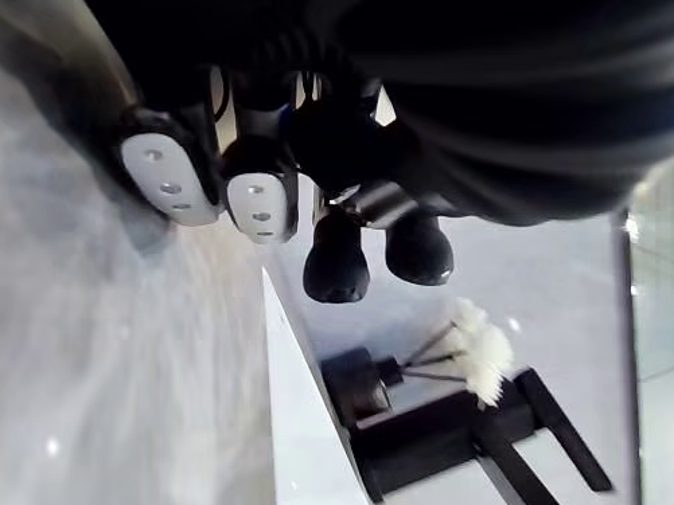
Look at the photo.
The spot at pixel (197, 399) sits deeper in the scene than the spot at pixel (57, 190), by 4.7 centimetres.
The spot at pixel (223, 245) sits 17.5 centimetres from the camera.
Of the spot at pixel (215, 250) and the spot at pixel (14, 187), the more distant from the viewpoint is the spot at pixel (215, 250).
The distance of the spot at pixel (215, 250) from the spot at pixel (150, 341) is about 7.1 centimetres.
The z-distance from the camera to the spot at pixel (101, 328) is 7.7 centimetres.
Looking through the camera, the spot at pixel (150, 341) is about 9.4 centimetres away.
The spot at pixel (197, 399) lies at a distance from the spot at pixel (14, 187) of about 7.8 centimetres.
